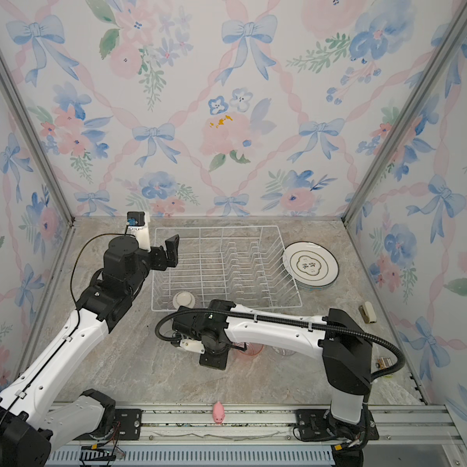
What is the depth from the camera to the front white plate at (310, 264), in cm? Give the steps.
Opposite edges: (283, 264), (337, 264)
Real span ≈ 19.4 cm
Span in the image = 337 − 283 = 54 px
Focal length ≈ 290 px
Depth = focal length × real span / span in the image = 290 × 19.4 / 54 = 104.2 cm
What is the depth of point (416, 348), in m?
0.887
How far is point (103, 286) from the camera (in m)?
0.580
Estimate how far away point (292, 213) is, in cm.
126.4
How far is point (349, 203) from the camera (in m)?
1.208
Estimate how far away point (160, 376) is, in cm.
83.5
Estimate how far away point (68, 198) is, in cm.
118.8
